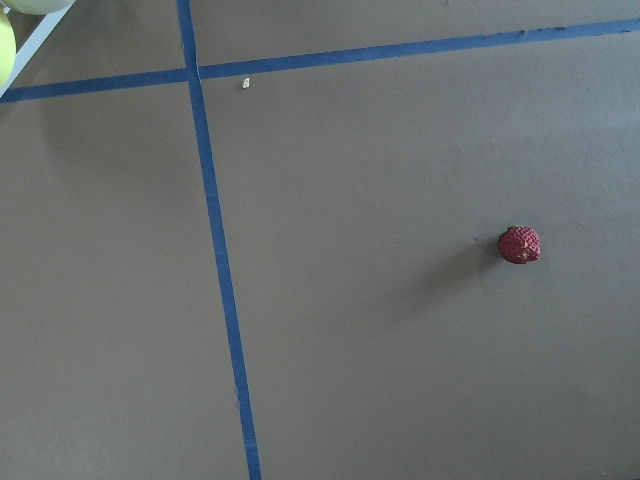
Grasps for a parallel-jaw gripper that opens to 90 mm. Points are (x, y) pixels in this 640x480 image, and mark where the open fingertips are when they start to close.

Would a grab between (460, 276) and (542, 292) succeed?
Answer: No

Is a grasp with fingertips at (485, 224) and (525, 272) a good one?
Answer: Yes

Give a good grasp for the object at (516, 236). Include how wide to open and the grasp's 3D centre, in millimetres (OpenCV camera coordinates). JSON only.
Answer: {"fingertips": [[479, 251], [545, 237]], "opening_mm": 56, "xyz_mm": [155, 1, 377]}

